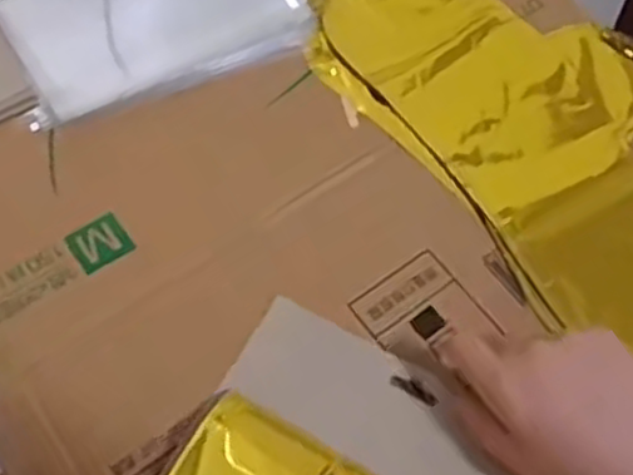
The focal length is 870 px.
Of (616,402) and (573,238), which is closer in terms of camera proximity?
(616,402)

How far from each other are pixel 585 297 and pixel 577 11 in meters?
0.252

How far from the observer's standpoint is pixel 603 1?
1.497 meters

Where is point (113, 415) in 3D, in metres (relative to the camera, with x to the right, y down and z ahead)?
(-0.111, 0.097, 0.498)

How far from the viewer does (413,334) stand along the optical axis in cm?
52.0

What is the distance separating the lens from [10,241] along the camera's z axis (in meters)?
0.543

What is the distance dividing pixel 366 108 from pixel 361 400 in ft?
0.693

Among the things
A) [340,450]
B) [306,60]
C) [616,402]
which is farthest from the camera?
[306,60]

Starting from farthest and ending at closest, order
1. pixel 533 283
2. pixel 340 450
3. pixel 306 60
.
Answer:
pixel 306 60
pixel 533 283
pixel 340 450

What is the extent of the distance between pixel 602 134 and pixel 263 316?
26.5cm

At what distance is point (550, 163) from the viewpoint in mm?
574

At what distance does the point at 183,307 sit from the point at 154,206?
2.78 inches

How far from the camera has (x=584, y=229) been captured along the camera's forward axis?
547 mm

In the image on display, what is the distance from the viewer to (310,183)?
575mm

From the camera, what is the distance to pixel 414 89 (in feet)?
1.994

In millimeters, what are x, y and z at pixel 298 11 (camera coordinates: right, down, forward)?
(-13, -169, 638)

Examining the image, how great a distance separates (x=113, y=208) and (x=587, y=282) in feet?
0.984

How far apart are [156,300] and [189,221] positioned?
0.055 meters

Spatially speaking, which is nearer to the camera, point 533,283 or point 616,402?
point 616,402

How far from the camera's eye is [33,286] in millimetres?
530

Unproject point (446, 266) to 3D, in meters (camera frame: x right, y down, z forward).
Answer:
(0.082, 0.018, 0.546)

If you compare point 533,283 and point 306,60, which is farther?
point 306,60

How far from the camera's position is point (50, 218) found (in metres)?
0.550
